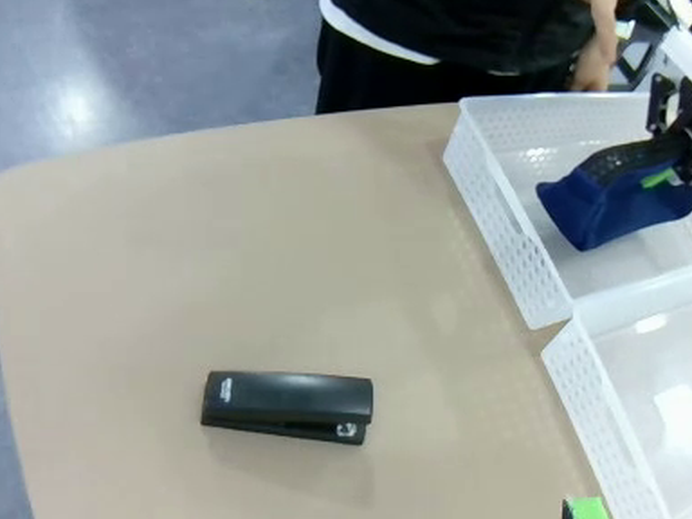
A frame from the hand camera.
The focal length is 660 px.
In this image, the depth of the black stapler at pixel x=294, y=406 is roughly 42.7 cm.
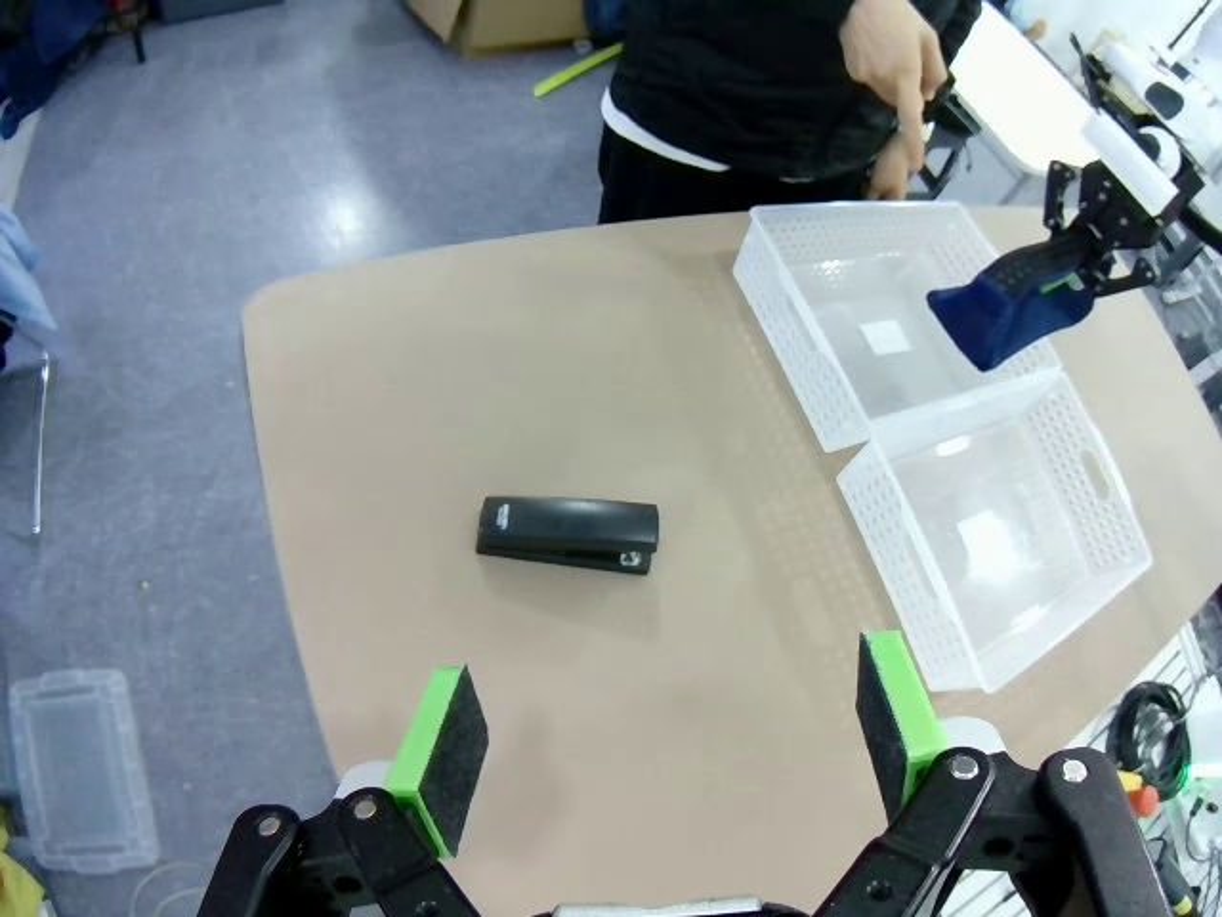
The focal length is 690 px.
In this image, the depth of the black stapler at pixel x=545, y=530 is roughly 42.7 cm.
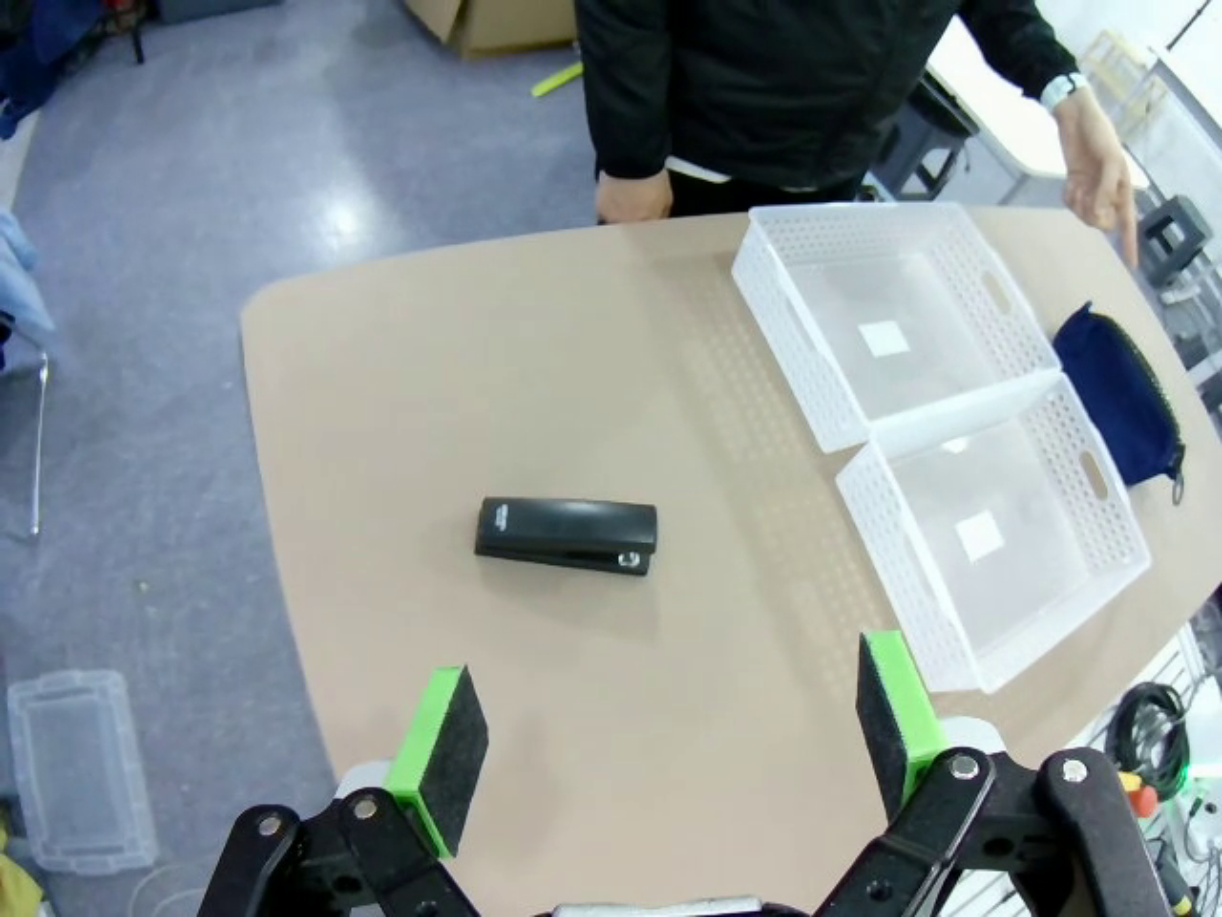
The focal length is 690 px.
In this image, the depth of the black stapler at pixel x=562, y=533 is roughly 42.6 cm.
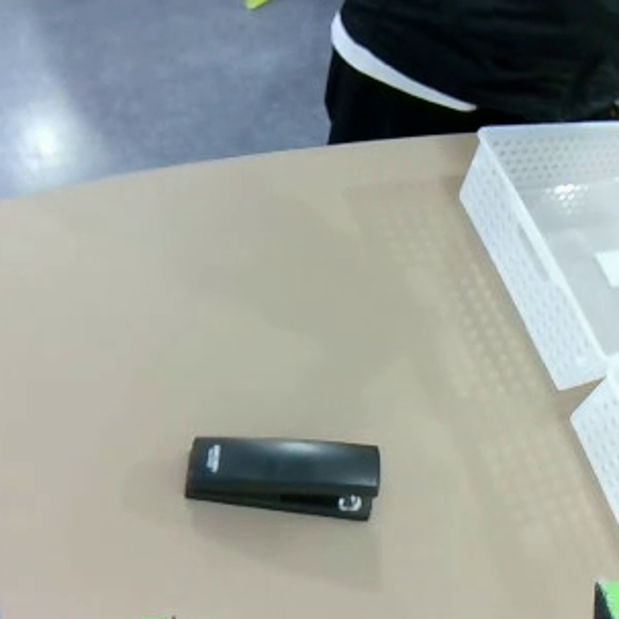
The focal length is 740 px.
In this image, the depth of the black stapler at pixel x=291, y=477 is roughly 42.7 cm.
